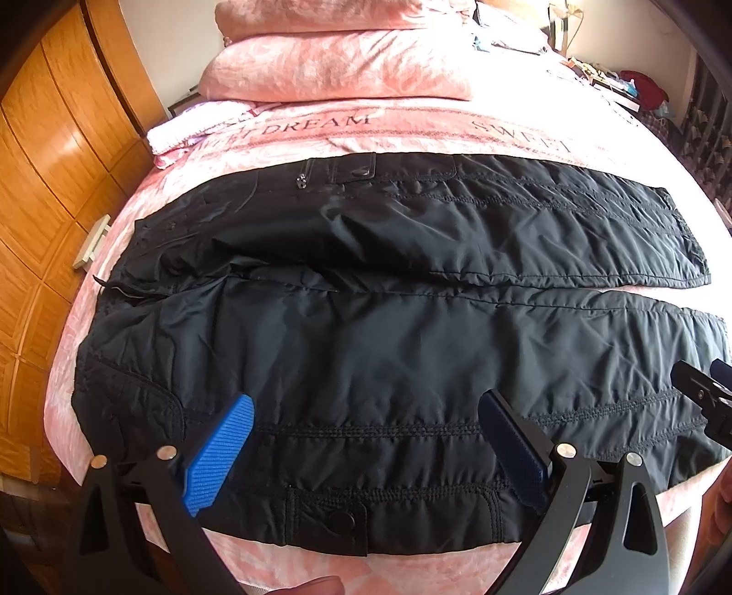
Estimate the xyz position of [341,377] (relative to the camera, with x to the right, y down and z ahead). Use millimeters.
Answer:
(-16, 46, 191)

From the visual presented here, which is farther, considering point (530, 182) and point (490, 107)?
point (490, 107)

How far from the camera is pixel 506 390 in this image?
176 mm

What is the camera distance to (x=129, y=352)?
0.211 m

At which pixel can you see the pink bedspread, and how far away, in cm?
[411, 133], 35.6 cm

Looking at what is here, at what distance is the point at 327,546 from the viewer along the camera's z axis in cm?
13.9

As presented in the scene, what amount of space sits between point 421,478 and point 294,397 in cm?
10.4

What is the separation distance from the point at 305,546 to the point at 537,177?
16.81 inches

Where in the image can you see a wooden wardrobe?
(60,151)

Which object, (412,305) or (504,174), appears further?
(504,174)

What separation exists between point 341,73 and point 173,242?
1.462 ft

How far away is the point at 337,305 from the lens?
22.1 cm

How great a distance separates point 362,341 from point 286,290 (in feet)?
0.270

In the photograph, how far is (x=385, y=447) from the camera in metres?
0.168

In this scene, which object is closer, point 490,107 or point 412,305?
point 412,305

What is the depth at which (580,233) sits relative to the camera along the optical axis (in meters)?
0.224

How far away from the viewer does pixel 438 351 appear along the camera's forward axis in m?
0.194

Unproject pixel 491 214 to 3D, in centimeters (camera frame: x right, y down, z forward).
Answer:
(12.1, -9.3, 24.0)

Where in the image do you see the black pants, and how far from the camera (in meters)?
[389,330], 0.205 meters

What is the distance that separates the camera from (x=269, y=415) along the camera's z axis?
0.184 m
